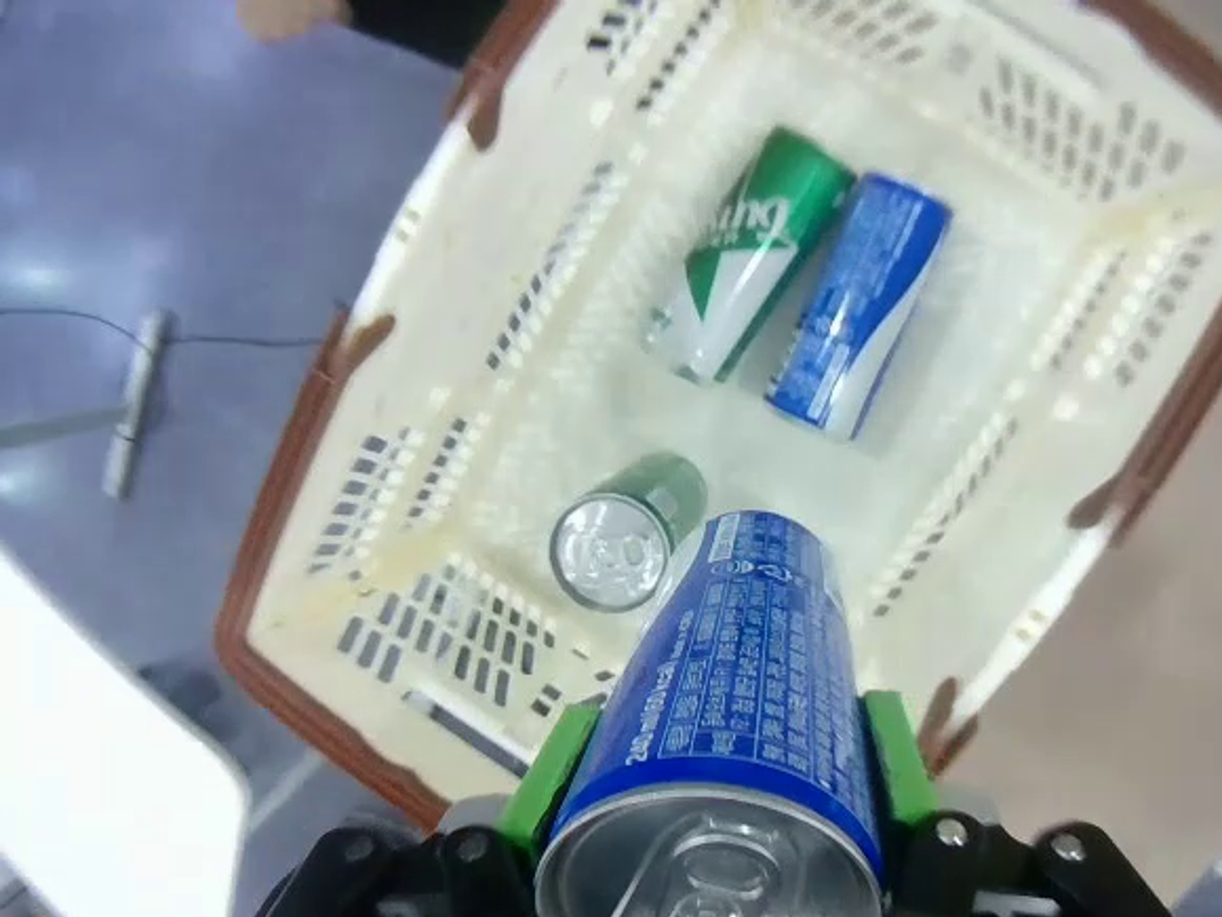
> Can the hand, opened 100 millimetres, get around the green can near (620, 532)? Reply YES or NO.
YES
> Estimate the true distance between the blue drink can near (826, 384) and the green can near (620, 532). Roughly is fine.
127 millimetres
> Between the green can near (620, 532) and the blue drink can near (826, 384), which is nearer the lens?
The green can
